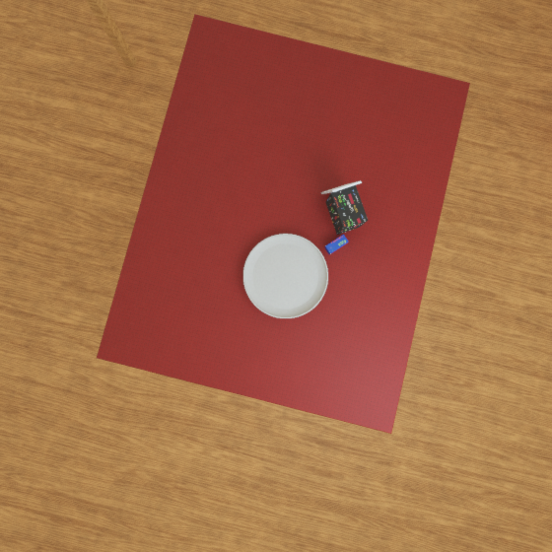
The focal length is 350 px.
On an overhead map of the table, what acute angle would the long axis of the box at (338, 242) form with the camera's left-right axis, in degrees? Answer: 33
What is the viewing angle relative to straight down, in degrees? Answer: 4
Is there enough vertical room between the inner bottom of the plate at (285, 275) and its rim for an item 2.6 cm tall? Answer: no
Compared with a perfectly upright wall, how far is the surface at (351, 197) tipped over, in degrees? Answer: 90
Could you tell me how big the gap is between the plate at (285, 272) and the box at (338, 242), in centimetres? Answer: 1.7
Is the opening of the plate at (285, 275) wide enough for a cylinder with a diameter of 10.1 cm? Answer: yes
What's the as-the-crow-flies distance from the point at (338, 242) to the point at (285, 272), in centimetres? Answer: 14.5
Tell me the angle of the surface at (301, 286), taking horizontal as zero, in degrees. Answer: 0
